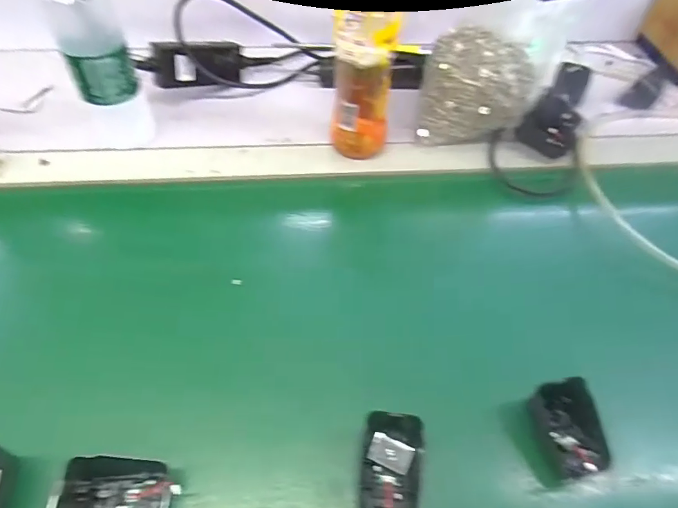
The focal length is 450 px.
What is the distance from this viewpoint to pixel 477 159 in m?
0.550

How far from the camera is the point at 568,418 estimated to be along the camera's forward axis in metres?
0.358

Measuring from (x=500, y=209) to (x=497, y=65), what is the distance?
0.195 m

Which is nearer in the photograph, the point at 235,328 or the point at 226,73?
the point at 226,73

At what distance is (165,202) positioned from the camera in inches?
28.27

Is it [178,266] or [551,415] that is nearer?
[551,415]

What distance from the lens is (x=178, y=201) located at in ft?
2.380

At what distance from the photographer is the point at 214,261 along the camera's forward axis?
748 mm

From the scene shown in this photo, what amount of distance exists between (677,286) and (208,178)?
0.557m

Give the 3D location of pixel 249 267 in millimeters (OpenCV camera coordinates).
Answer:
(-148, 22, 752)

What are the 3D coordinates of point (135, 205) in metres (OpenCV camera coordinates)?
(-0.313, -0.074, 0.699)

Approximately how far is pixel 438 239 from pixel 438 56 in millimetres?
258

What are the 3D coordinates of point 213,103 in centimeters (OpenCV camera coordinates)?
(-16.6, -19.9, 60.1)

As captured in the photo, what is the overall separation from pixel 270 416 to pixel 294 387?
0.057m

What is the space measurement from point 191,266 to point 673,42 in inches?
30.89

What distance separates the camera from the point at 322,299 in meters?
0.748

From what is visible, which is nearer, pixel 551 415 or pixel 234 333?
pixel 551 415

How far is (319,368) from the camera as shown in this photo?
0.733 m

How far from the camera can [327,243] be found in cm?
74.8

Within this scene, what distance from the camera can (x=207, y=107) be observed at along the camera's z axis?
0.595 metres

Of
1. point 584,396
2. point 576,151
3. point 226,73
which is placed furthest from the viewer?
point 226,73

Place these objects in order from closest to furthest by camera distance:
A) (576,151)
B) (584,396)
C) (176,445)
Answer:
(584,396) → (576,151) → (176,445)

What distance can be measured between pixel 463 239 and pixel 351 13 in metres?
0.352
